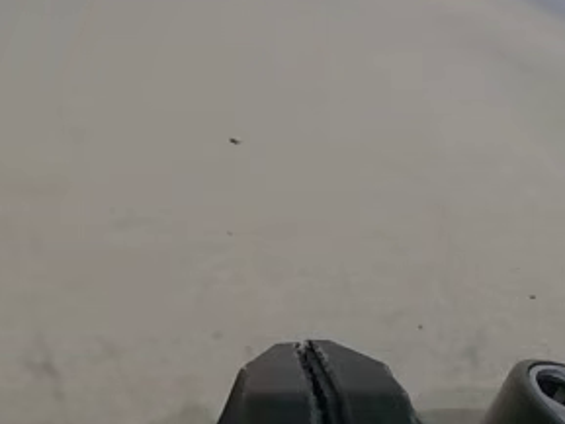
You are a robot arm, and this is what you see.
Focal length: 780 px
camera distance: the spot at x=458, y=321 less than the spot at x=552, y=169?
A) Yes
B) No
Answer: A)
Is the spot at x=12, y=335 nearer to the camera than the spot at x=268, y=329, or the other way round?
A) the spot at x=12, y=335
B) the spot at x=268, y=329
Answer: A)
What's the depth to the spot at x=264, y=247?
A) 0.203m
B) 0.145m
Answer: A)
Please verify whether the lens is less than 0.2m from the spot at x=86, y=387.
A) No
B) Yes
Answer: B)
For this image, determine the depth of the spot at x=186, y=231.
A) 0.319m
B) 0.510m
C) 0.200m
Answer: C)
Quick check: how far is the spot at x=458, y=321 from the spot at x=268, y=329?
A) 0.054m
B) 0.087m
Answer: A)
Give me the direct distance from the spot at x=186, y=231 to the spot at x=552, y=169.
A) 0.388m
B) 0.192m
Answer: B)
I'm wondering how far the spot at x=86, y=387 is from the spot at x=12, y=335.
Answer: 0.020m.
